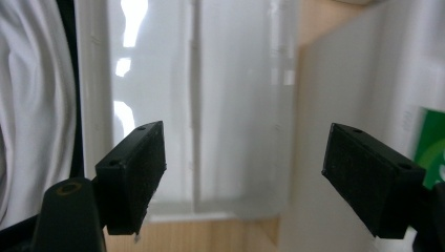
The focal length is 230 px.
Q: Pixel column 54, row 17: less than 4.3 inches from camera?
[1] Yes
[2] No
A: [2]
Q: What's the camera depth reading for the tray located at column 210, row 105?
[1] 5.3 inches
[2] 13.0 inches
[3] 8.3 inches
[4] 20.5 inches
A: [3]
Q: Tell me the distance from the camera to pixel column 222, row 143.
[1] 4.3 inches
[2] 2.2 inches
[3] 16.9 inches
[4] 8.6 inches
A: [4]
Q: So which is further, pixel column 220, row 179 or pixel column 411, row 39?
[1] pixel column 220, row 179
[2] pixel column 411, row 39
A: [1]
